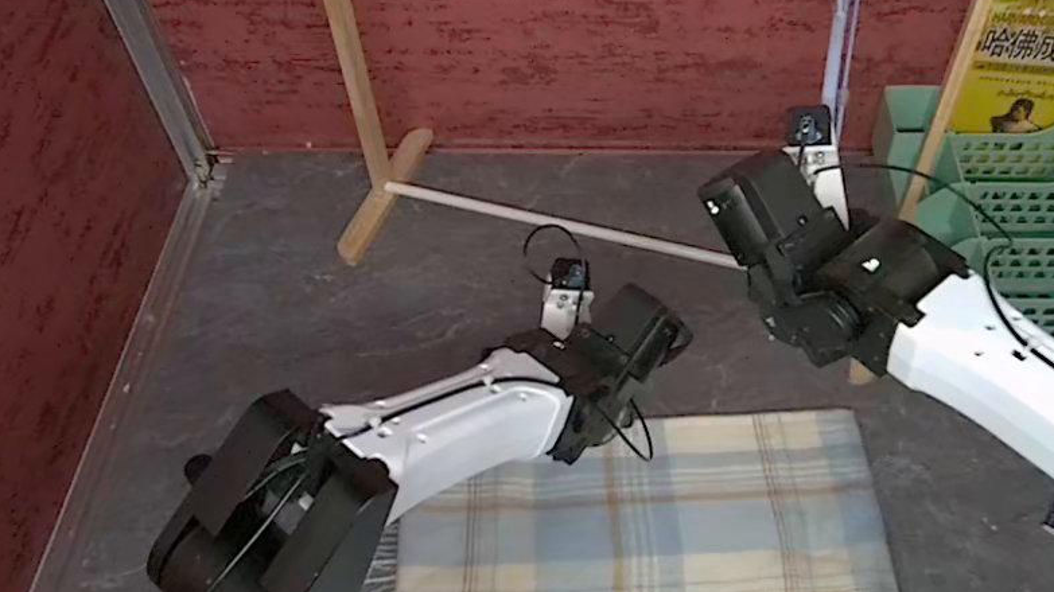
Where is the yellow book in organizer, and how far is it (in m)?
(1018, 81), 1.113 m
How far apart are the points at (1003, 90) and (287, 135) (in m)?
0.87
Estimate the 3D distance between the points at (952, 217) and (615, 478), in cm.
50.0
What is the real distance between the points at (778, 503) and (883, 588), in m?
0.12
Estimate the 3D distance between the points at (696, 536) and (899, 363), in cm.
40.8
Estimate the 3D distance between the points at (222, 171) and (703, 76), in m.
0.62
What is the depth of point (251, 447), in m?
0.50
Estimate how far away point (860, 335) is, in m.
0.57
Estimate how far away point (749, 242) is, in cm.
62.7
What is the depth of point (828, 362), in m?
0.64
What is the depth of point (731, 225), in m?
0.63
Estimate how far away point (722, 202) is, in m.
0.63
